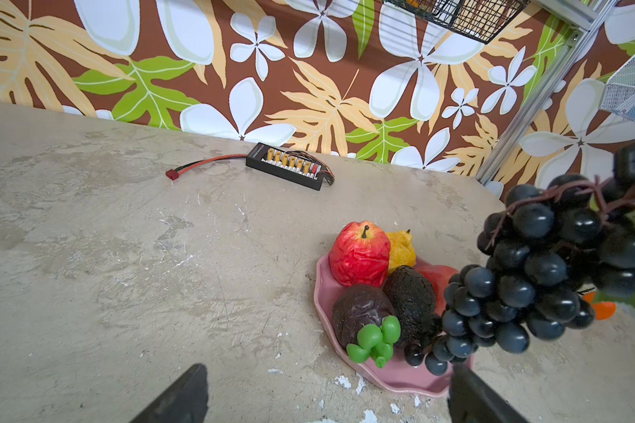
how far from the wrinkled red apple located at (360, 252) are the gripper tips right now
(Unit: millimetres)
186 mm.

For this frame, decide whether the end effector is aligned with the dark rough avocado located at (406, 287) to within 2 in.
No.

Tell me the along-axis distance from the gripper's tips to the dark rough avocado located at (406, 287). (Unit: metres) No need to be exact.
0.16 m.

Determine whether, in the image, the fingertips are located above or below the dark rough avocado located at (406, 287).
Below.

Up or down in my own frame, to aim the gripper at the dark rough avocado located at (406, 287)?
Down.

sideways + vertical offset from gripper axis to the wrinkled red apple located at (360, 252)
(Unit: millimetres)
33 mm right; 55 mm down.

